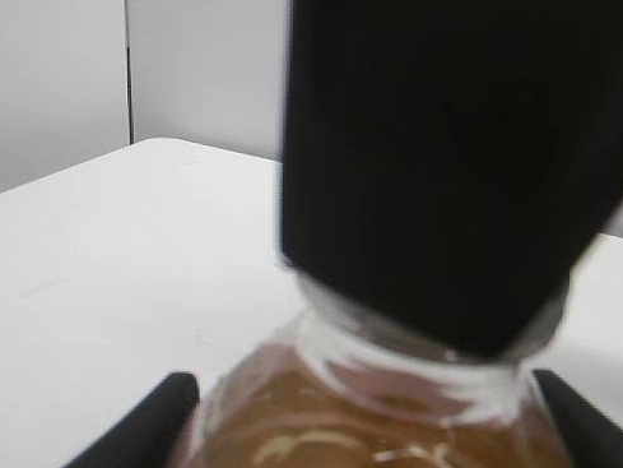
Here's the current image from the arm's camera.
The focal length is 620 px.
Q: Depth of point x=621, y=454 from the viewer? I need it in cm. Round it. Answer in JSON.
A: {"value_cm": 9}
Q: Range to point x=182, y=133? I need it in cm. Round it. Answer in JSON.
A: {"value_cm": 74}
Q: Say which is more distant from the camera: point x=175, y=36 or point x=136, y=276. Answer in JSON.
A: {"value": "point x=175, y=36"}
